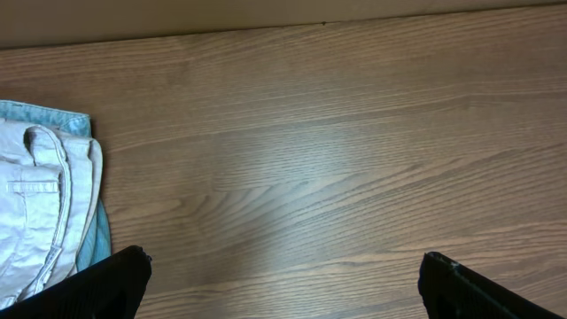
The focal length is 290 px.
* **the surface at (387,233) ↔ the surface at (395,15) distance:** 14.3 inches
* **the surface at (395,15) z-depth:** 19.2 inches
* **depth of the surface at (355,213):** 17.1 inches
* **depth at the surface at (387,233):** 17.1 inches
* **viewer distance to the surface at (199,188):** 16.4 inches
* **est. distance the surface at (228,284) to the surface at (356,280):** 7.3 inches
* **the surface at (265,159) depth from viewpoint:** 17.1 inches
